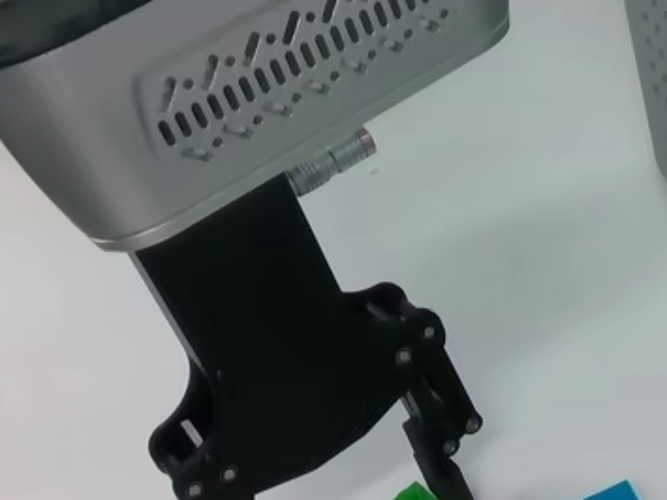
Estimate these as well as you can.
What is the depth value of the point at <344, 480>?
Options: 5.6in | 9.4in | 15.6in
15.6in
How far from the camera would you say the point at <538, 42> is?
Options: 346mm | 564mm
564mm
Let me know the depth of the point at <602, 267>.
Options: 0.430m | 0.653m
0.430m
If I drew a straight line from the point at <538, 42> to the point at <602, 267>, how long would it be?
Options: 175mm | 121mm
175mm
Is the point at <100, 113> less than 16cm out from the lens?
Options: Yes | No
No
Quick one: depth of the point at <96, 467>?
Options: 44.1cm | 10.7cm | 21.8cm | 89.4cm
44.1cm
